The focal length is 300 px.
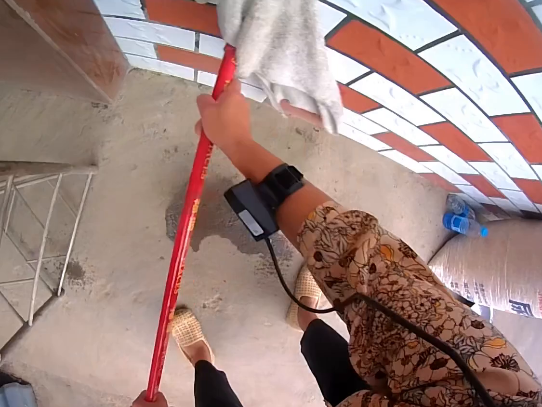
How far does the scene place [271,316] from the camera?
37.49 inches

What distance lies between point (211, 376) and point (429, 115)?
82.0cm

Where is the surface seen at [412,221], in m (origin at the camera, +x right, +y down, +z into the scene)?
(0.575, 0.059, 1.102)

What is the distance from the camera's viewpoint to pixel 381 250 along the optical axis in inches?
10.76

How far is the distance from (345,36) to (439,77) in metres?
0.167

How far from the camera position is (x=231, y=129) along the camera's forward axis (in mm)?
362

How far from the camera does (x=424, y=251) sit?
1135 mm

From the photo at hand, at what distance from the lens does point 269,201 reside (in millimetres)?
351

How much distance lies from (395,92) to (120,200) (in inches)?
29.98

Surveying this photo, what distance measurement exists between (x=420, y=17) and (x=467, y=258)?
1.068 meters

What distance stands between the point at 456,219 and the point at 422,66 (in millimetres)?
918

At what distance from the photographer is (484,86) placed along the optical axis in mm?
350

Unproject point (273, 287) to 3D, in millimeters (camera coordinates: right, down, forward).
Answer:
(10, 274, 942)

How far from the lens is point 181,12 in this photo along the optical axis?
0.414 meters

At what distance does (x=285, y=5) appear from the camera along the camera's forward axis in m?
0.308

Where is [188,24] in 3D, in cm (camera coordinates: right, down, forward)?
(-14.0, -33.7, 46.1)

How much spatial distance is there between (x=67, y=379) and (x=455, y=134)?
153.7 cm

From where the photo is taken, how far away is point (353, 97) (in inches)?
24.97
